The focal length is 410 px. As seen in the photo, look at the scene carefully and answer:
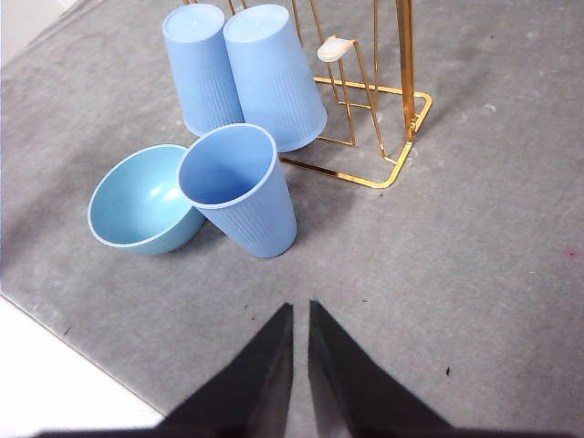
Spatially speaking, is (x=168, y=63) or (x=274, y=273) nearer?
(x=274, y=273)

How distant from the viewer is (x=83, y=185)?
1.695 ft

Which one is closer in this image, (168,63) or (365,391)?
(365,391)

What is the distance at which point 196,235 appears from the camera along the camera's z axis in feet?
1.392

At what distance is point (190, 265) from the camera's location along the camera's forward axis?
0.407 m

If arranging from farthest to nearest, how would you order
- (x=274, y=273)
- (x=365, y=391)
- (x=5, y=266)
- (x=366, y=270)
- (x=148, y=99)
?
(x=148, y=99), (x=5, y=266), (x=274, y=273), (x=366, y=270), (x=365, y=391)

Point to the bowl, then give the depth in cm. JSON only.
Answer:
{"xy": [141, 201], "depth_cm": 44.1}

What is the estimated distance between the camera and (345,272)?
0.358 metres

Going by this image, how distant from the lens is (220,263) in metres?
0.399

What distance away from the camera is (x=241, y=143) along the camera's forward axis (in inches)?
13.55

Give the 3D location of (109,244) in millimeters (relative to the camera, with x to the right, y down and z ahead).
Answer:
(-171, 24, 371)

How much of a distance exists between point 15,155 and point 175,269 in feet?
1.211

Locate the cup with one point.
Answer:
[239, 189]

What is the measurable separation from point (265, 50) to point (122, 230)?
0.748ft

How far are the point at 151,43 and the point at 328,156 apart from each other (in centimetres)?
41.3

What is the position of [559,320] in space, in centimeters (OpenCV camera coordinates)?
(18.5, 7.3, 29.3)

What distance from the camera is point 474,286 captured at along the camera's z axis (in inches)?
12.70

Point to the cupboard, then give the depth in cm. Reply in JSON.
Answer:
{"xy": [406, 73], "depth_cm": 34.7}

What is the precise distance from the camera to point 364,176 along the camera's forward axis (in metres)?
0.408

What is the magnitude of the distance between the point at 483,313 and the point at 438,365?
2.06 inches
